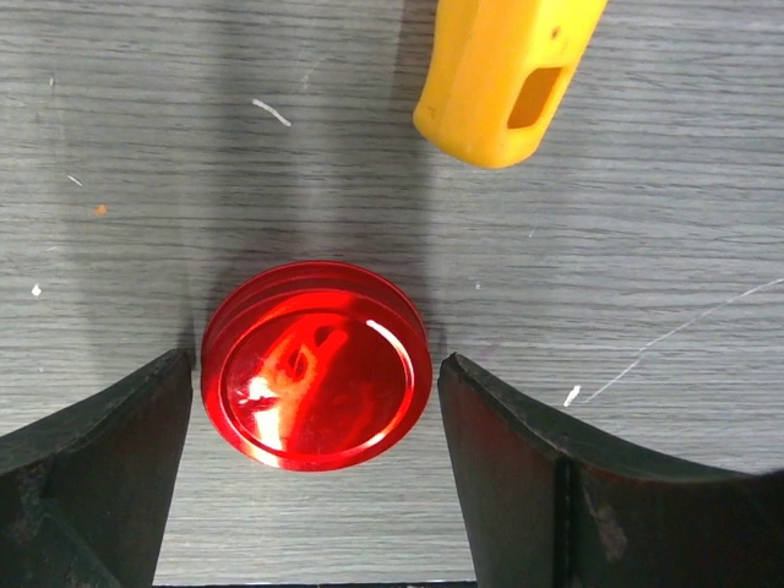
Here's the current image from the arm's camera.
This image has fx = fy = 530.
Q1. How wide is the red round lid at column 316, row 365 from the gripper's point of view (mm)? Return JSON.
A1. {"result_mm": 59}

Q2. Hey, which is nearer the camera, the red round lid at column 316, row 365 or the yellow scoop at column 504, row 75? Return JSON.
A2. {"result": "yellow scoop"}

